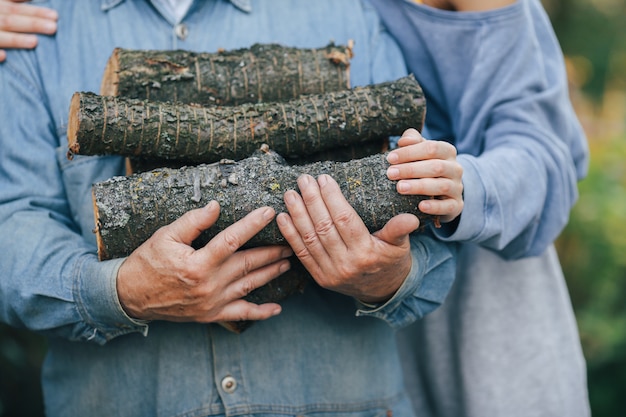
(1) Pixel x=407, y=39 or pixel x=132, y=124, farther from camera?
Solution: Pixel x=407, y=39
(2) Give me the range from the camera to the firewood log at x=242, y=124.
Solution: Approx. 102.0 cm
(3) How far does the firewood log at x=242, y=124 sit from pixel x=471, y=222?
Solution: Approx. 26.5 cm
(4) Next, the distance between pixel x=132, y=124 and pixel x=407, y=39.
Solution: Approx. 37.3 cm
(5) How far away from the viewer does pixel x=471, y=222 sit?
Solution: Approx. 104.7 cm
(6) depth from camera for pixel x=214, y=87
Solution: Approx. 105.4 cm
